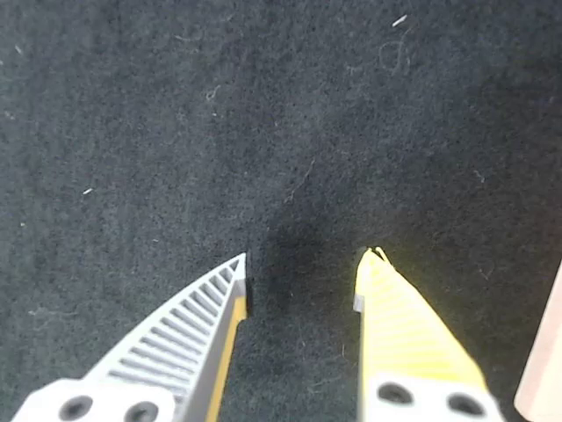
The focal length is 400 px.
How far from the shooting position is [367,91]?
5.06 inches

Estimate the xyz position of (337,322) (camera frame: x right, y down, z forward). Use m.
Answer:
(0.023, 0.040, 0.138)

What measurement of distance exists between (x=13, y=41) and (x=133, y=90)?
1.84 inches

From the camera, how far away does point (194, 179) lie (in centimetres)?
13.8

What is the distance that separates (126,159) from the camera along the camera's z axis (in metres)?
0.14

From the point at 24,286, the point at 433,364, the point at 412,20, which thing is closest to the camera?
the point at 433,364

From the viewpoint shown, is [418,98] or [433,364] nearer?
[433,364]

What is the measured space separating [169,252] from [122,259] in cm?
1.8

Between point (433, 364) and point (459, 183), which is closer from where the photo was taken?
point (433, 364)

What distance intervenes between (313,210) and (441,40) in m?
0.07

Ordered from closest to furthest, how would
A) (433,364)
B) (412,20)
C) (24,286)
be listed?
1. (433,364)
2. (412,20)
3. (24,286)

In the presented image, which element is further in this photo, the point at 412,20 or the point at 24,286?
the point at 24,286

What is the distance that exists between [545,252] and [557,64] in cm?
5.8

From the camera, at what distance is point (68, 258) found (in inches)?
5.72

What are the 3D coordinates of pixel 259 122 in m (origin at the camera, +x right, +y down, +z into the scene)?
(-0.004, -0.028, 0.133)

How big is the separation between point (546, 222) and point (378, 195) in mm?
53

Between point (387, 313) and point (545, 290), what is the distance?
2.63 inches

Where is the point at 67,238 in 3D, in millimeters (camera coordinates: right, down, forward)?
(-74, 12, 145)

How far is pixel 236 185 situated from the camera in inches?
5.36

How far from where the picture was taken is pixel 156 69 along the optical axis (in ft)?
0.44

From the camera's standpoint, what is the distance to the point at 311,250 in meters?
0.14

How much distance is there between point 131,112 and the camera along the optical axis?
5.42 inches

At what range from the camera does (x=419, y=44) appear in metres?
0.12
